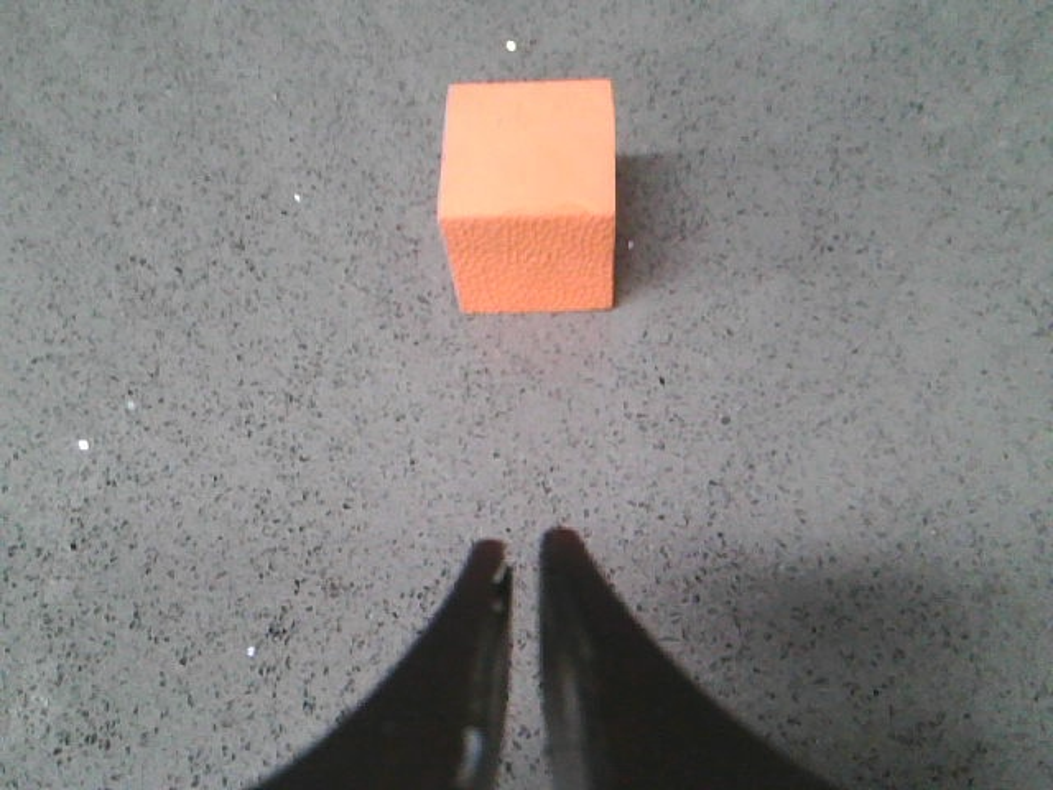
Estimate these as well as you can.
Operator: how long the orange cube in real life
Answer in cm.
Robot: 8.3
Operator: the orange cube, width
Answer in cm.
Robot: 5.8
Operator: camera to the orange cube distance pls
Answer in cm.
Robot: 28.0
